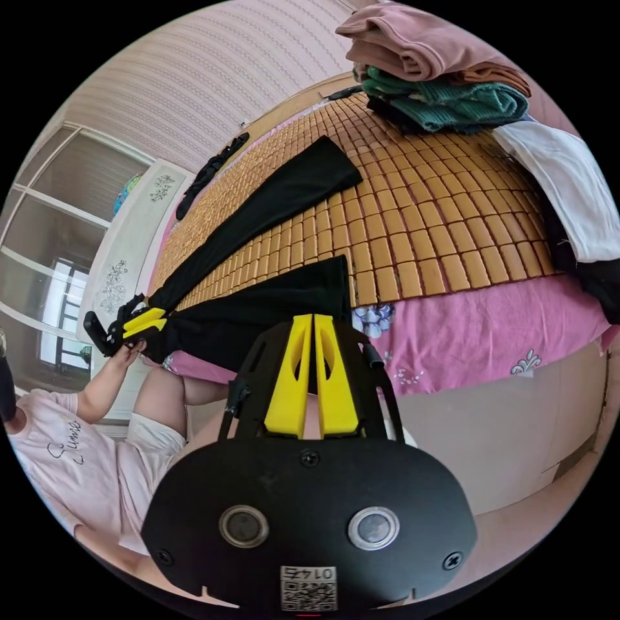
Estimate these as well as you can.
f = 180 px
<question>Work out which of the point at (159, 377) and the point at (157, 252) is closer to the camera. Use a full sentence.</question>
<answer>Of the point at (159, 377) and the point at (157, 252), nearest the camera position is the point at (159, 377).</answer>
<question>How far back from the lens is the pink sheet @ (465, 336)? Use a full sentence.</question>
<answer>The estimated depth of the pink sheet @ (465, 336) from the camera is 13.8 cm.</answer>
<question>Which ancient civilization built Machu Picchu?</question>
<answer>The Inca</answer>
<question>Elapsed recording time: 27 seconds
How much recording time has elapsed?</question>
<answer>27 seconds</answer>
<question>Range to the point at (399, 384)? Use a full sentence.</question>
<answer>The range from the camera to the point at (399, 384) is 18.7 cm.</answer>
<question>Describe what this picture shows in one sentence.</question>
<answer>A gripper with yellow fingers is held over a bed covered with a tiled mat and a pink floral sheet, where black pants are laid out near stacks of folded clothes, and a person in a light T-shirt sits to the left.</answer>
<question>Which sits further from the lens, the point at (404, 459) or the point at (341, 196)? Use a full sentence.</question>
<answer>Measured from the camera, the farther of the point at (341, 196) and the point at (404, 459) is the point at (341, 196).</answer>
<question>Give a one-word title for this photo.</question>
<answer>Laundry</answer>
